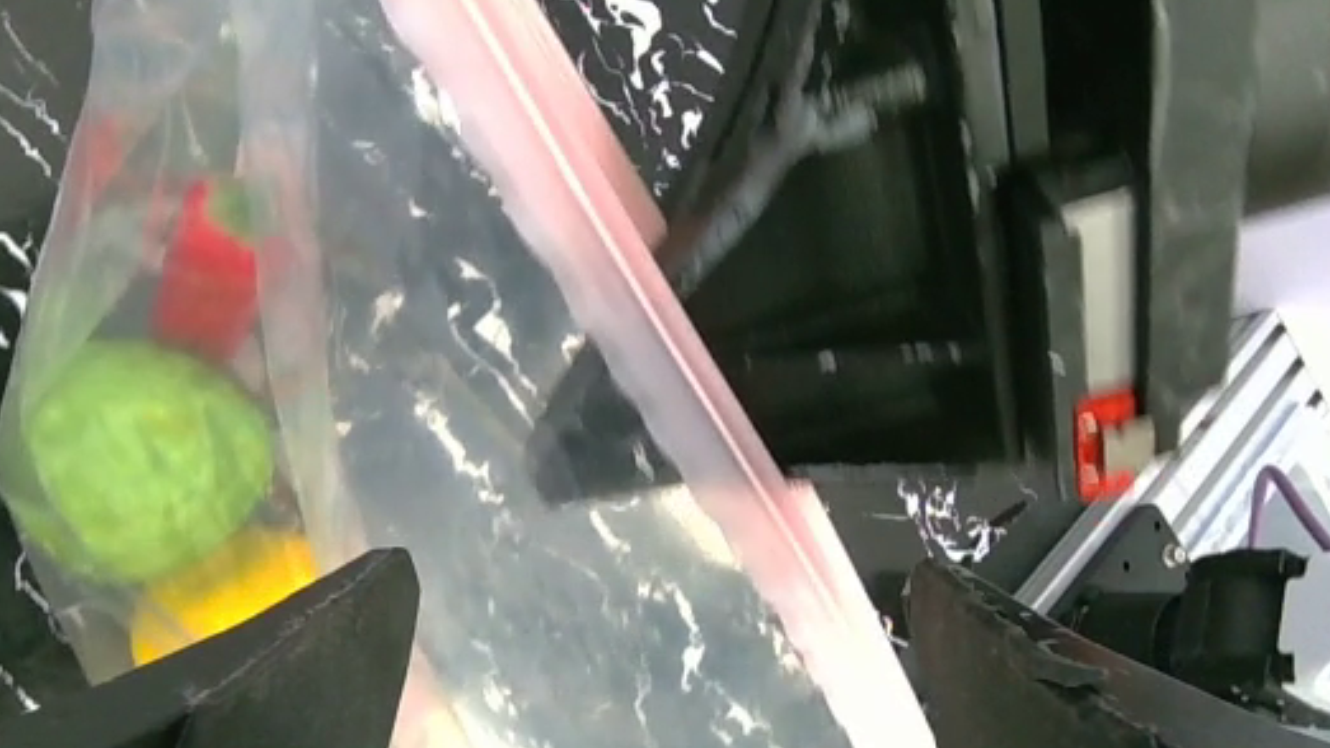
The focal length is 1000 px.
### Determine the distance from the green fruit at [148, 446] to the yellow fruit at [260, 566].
6 centimeters

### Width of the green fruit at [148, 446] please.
7 centimeters

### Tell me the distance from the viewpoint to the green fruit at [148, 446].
29 centimeters

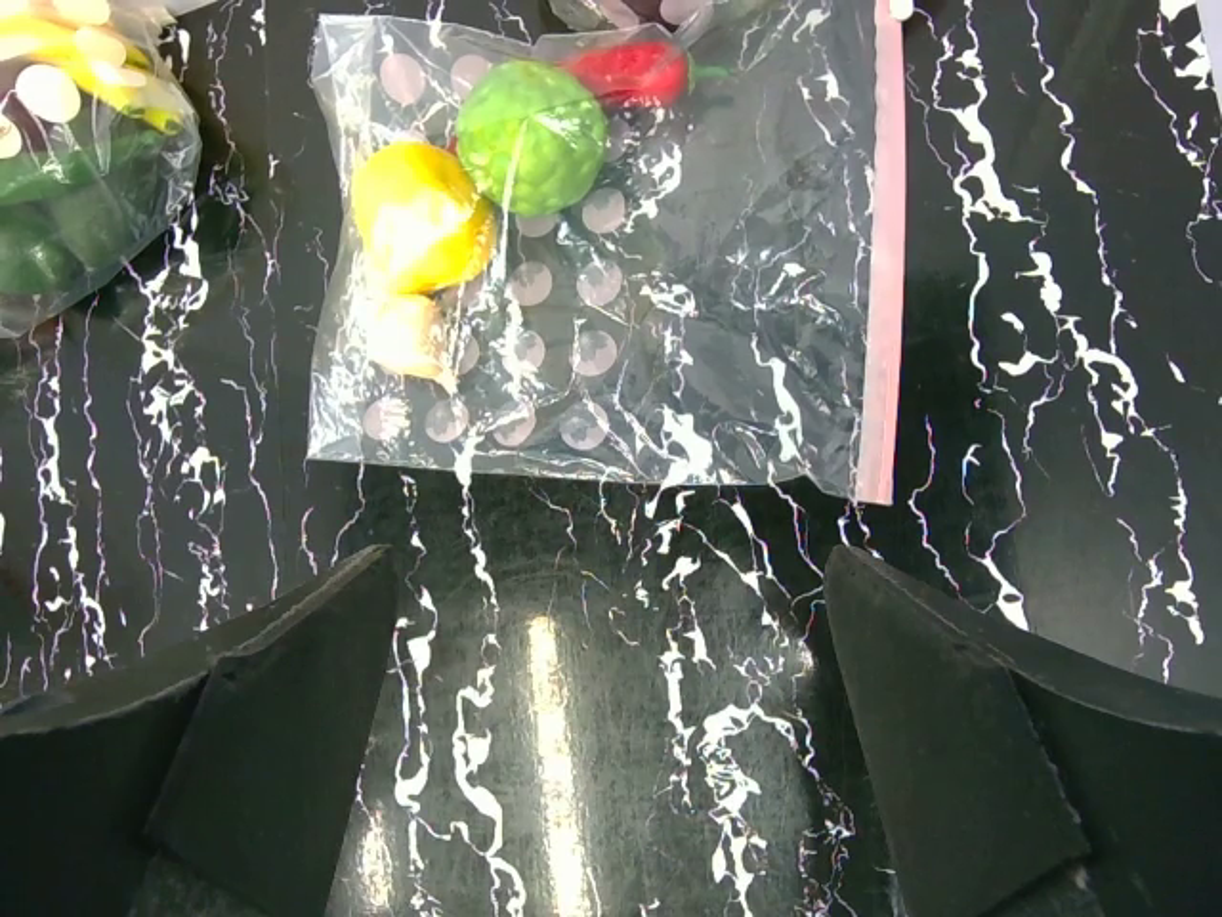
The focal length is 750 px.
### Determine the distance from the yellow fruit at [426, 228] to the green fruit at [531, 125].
7 centimeters

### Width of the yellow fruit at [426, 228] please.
6 centimeters

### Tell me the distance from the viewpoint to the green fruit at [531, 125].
35 centimeters

